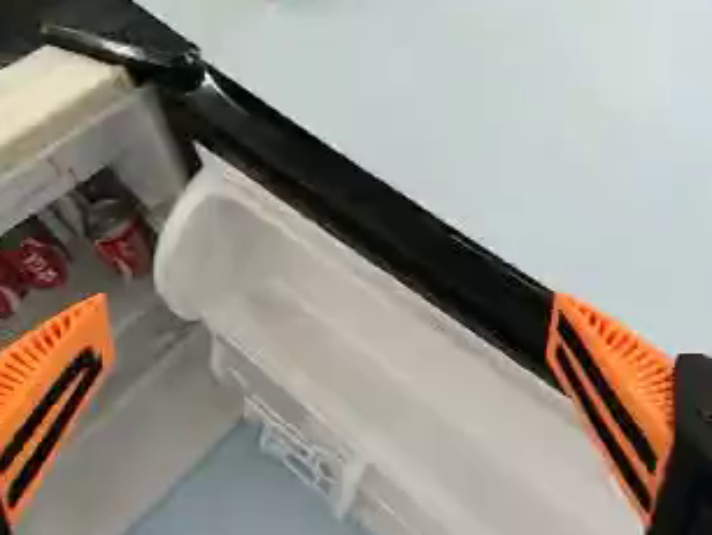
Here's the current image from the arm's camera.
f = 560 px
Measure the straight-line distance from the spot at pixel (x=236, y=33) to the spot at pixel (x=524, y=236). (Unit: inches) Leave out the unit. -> 35
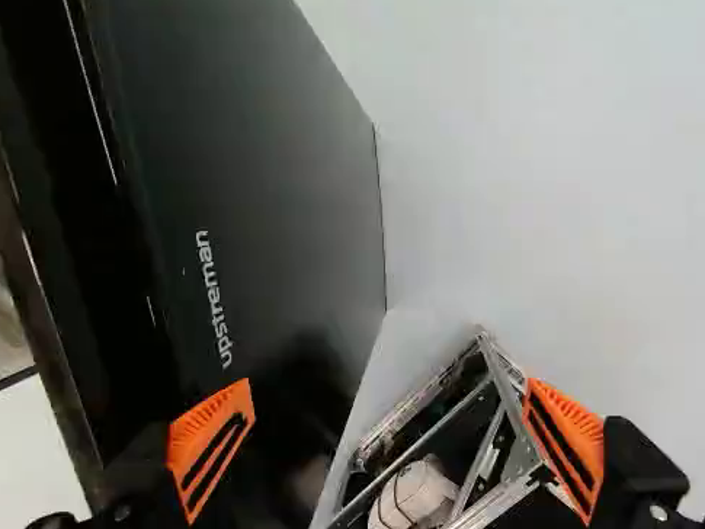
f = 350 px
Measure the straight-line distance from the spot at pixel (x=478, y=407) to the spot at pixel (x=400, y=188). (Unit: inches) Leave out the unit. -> 21
